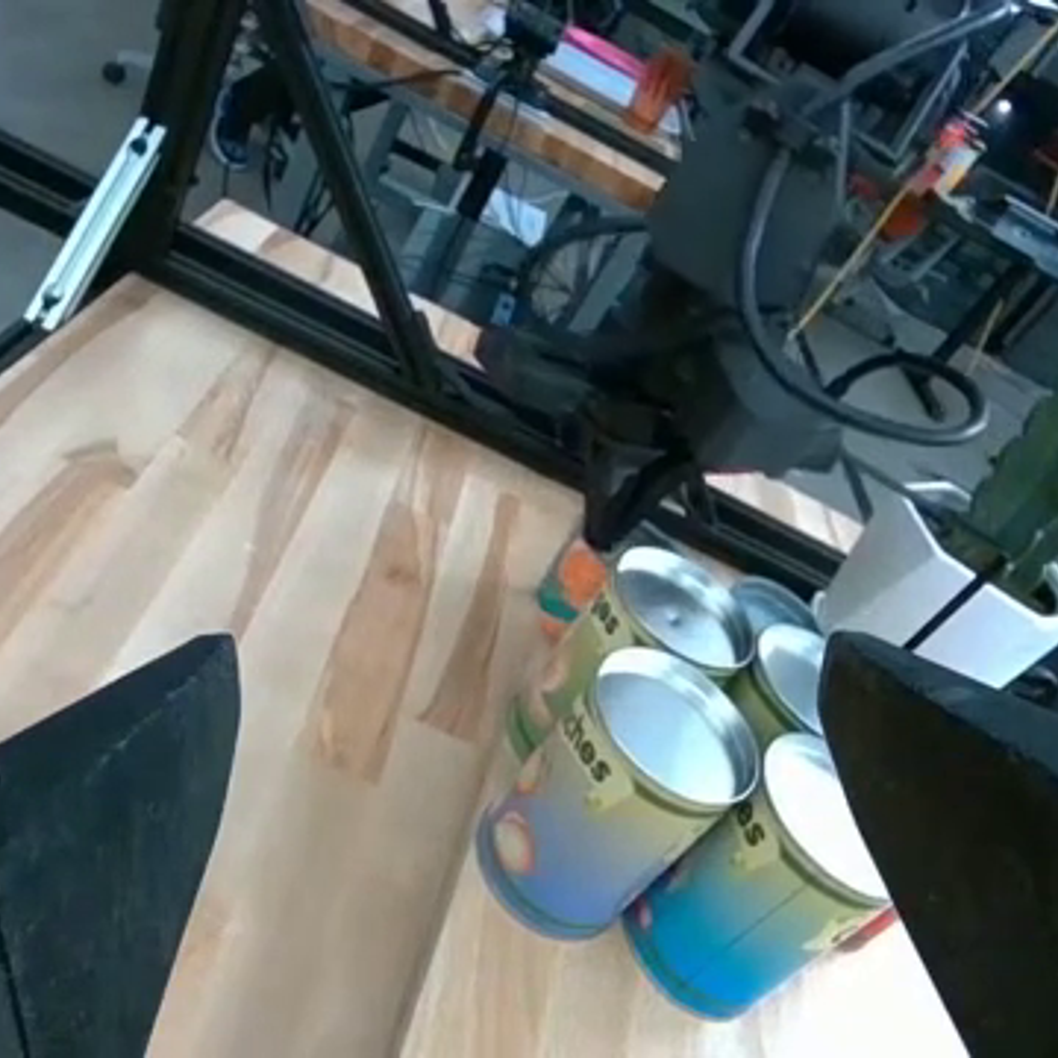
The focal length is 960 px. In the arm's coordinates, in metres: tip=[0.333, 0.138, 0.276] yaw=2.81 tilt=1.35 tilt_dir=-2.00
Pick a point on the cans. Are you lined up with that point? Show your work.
Cans: at (674, 768)
Where the gripper would land if it went straight down: below the image
Error right in the image ≈ 0.125 m
Error up in the image ≈ 0.144 m
Image right, in the arm's axes = (cos(yaw), sin(yaw)) = (cos(2.81), sin(2.81)) = (-0.946, 0.326)
Image up, in the arm's axes = (-sin(yaw), cos(yaw)) = (-0.326, -0.946)
Move = error right × image right + error up × image up = 0.125 × (-0.946, 0.326) + 0.144 × (-0.326, -0.946) = (-0.165, -0.095) m
Target = tip + move = (0.333, 0.138) + (-0.165, -0.095) = (0.168, 0.043) m
Distance to move = √((-0.165)² + (-0.095)²) = 0.190 m
Lined up (within 0.02 m)? 0.190 ≥ 0.02, so no
